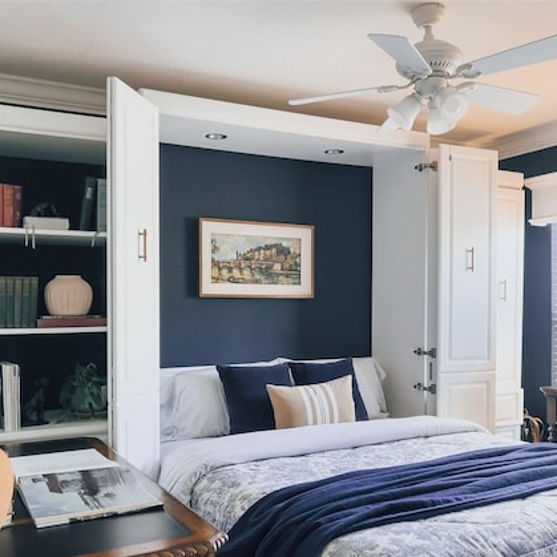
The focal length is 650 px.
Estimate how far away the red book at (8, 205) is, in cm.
305.8
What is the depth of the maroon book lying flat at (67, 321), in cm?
316.2
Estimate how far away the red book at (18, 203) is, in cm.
308.2
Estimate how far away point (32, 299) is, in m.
3.15
